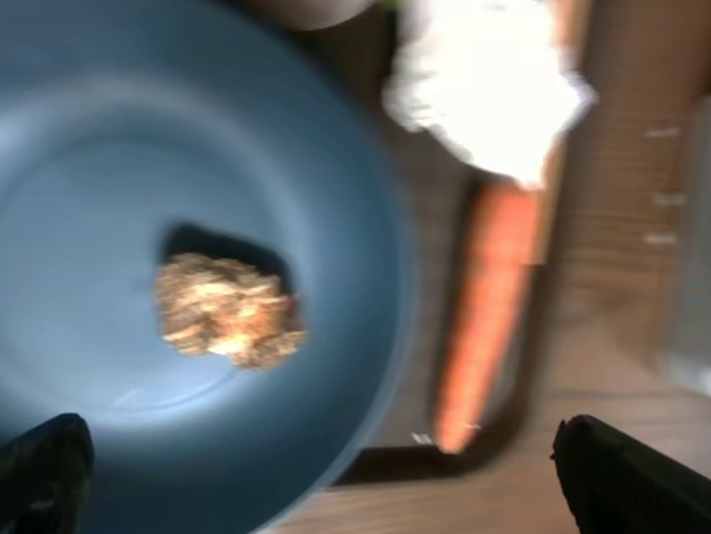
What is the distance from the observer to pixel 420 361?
0.824ft

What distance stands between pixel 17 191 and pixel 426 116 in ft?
0.54

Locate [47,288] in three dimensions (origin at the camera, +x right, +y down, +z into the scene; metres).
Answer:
(-0.122, 0.009, 0.188)

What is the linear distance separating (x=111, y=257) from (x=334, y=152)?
3.91 inches

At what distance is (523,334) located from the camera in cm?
27.0

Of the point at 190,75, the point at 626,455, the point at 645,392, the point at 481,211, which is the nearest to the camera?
the point at 626,455

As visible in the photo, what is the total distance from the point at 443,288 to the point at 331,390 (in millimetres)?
80

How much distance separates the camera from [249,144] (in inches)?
7.84

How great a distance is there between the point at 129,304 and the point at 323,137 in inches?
4.13

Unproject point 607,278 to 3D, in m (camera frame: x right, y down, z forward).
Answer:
(0.141, 0.006, 0.284)

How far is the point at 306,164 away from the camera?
7.73 inches

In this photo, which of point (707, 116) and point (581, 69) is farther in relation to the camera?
point (707, 116)

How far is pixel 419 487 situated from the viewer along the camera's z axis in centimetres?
26.6

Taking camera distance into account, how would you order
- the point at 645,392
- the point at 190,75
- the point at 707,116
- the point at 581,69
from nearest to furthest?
the point at 190,75, the point at 581,69, the point at 707,116, the point at 645,392

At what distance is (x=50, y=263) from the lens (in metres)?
0.19

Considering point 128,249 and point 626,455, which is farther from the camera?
point 128,249

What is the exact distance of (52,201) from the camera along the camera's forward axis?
0.600ft

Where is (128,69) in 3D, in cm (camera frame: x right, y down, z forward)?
(-8.2, -7.2, 17.3)

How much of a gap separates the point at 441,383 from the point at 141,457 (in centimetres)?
14.0

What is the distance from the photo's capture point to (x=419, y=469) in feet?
0.86

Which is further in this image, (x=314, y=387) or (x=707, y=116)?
(x=707, y=116)

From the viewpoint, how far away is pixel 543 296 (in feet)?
0.89

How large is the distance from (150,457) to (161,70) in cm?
15.5
